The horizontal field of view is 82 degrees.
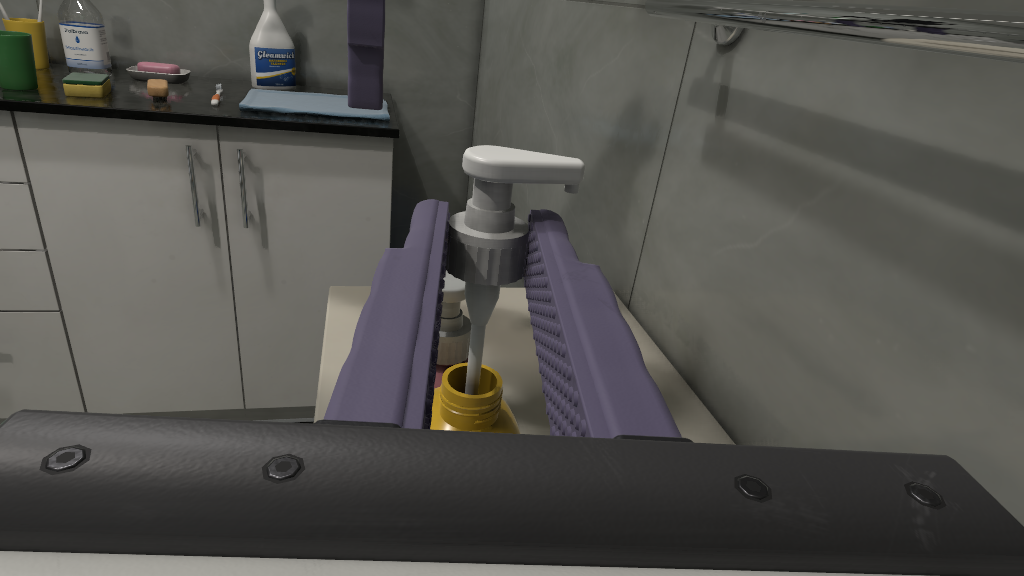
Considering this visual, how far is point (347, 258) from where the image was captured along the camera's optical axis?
54.02 inches

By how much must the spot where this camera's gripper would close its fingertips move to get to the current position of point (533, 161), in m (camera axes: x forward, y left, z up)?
(-0.024, -0.016, 0.021)

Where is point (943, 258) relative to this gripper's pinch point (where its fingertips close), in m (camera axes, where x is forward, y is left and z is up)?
(0.118, -0.248, -0.002)

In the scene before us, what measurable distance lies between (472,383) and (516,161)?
8.8 centimetres

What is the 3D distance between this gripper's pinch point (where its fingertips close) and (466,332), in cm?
10.0

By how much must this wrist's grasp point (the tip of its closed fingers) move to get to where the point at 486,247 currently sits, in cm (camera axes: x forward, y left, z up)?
(-2.0, -0.1, -0.5)

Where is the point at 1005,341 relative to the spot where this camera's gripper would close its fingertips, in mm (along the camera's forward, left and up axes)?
(87, -256, -45)

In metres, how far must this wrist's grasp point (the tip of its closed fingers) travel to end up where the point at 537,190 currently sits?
0.893

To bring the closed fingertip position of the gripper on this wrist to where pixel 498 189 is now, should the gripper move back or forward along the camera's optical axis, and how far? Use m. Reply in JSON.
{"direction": "back", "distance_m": 0.021}

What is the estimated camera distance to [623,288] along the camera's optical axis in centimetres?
72.4

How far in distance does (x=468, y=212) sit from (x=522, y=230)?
19mm

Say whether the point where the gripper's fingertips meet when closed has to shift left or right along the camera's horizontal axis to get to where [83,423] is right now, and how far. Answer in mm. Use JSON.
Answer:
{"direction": "left", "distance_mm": 44}

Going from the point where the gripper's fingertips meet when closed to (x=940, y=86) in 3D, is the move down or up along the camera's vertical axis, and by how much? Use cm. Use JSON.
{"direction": "up", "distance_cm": 9.5}

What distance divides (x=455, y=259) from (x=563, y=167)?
0.046 m

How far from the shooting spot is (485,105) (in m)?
1.552

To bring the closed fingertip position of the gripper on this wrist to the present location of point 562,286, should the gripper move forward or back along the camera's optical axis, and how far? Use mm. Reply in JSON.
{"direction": "back", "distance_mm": 58}

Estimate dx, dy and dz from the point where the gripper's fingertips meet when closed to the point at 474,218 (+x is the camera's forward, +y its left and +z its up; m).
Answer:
(-0.017, 0.003, 0.005)

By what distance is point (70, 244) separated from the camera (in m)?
1.226

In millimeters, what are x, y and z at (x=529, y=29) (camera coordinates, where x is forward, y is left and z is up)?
(1145, -34, 504)

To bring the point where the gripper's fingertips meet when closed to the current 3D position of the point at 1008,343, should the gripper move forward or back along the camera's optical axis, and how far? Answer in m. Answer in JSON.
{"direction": "forward", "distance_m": 0.085}
